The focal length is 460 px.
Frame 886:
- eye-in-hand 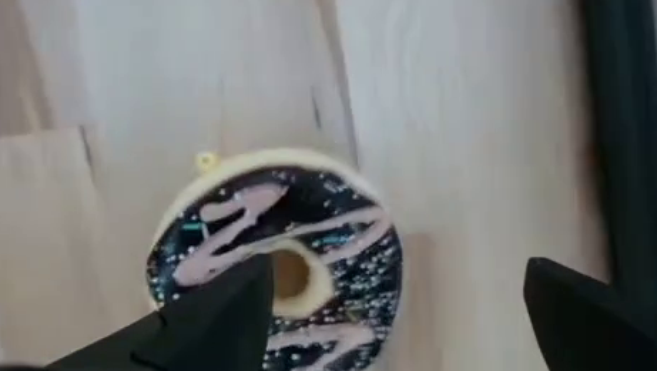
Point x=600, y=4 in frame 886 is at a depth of 6.5 inches.
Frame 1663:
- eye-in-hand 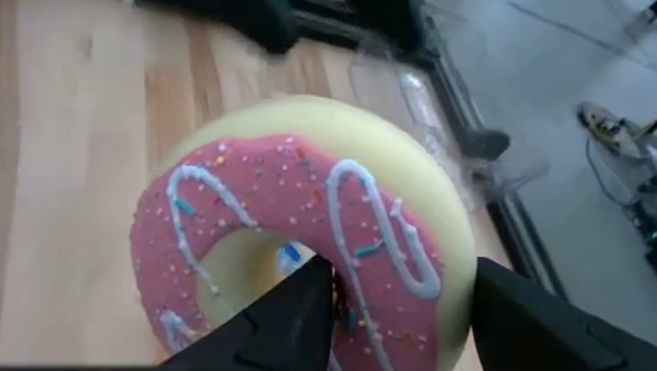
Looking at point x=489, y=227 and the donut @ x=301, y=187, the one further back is point x=489, y=227.
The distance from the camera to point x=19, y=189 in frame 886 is 6.3 inches.
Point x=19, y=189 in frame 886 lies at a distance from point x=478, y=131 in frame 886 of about 6.4 inches.
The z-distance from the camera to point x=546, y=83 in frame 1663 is 128.4 inches.
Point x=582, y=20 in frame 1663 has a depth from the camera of 177.8 inches.
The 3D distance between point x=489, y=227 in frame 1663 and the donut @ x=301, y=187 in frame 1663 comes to 20.5 inches.
